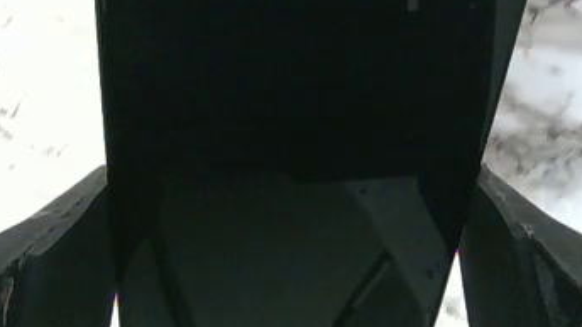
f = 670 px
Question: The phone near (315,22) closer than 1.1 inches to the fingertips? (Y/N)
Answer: N.

